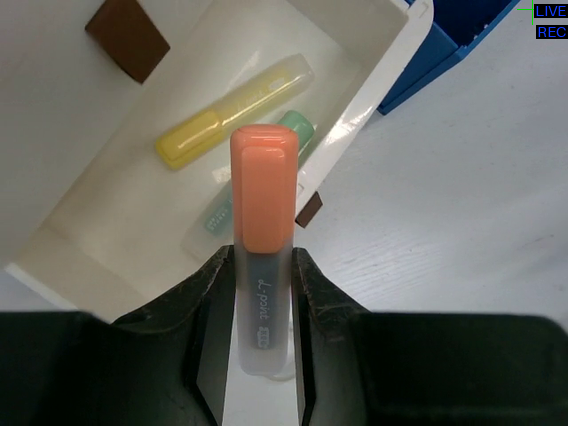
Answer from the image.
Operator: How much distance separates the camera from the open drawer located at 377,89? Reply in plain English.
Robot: Estimated at 19 centimetres.
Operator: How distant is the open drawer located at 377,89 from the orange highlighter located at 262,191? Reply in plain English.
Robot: Approximately 11 centimetres.
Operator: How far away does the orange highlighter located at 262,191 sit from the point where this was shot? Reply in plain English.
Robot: It's 12 centimetres away.
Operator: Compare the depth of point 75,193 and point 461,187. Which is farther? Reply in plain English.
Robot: It's point 461,187.
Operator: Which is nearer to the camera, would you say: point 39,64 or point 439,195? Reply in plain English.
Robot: It looks like point 39,64 is nearer.
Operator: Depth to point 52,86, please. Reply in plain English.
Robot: 12 centimetres, roughly.
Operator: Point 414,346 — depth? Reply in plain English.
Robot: Estimated at 3 centimetres.
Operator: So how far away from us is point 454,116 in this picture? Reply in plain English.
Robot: It's roughly 35 centimetres from the lens.
